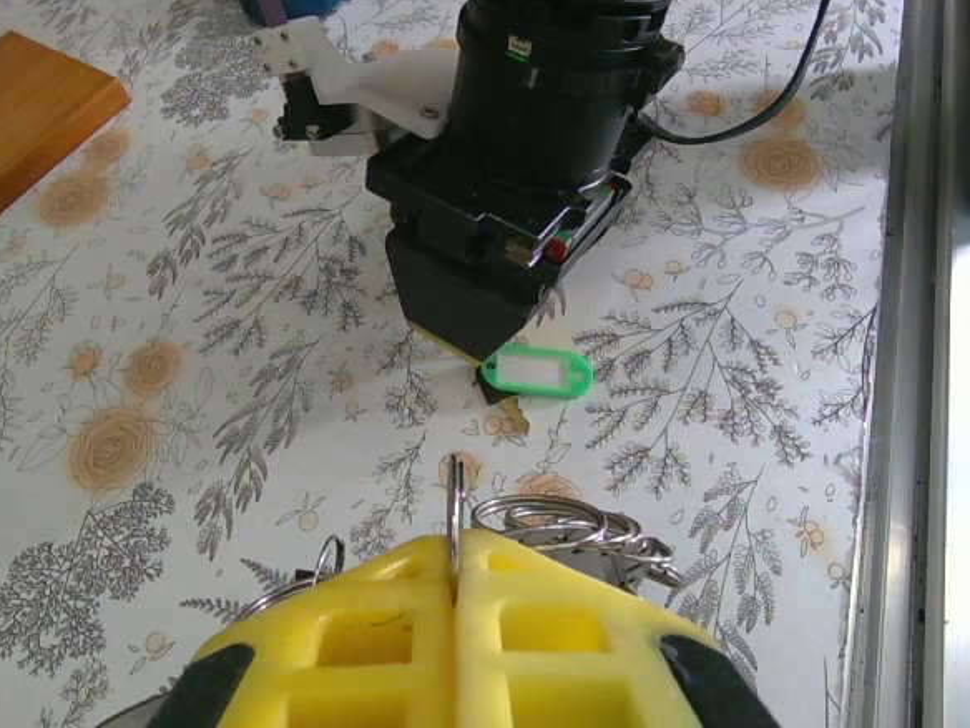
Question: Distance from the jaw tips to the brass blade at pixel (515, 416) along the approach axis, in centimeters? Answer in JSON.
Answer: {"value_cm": 16.8}

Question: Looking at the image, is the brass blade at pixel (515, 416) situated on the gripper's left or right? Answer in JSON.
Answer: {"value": "right"}

